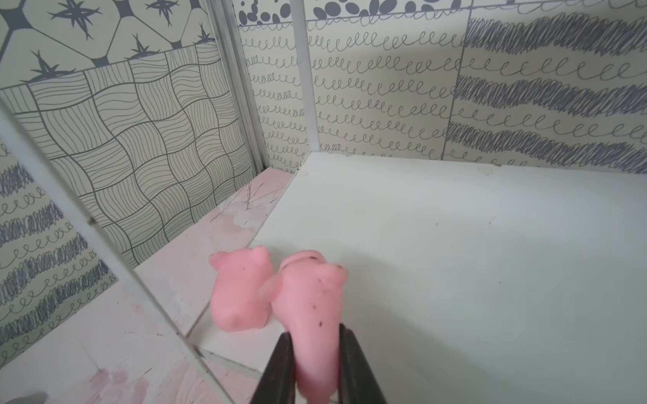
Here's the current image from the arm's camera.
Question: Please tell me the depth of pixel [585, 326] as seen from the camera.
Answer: 12.4 cm

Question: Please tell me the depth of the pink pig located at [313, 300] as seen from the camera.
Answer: 8.8 cm

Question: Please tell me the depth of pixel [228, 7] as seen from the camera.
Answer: 44.1 cm

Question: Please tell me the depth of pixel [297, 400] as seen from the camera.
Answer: 25.0 cm

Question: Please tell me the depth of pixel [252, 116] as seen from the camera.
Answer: 55.5 cm

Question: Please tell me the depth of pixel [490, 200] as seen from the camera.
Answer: 19.3 cm

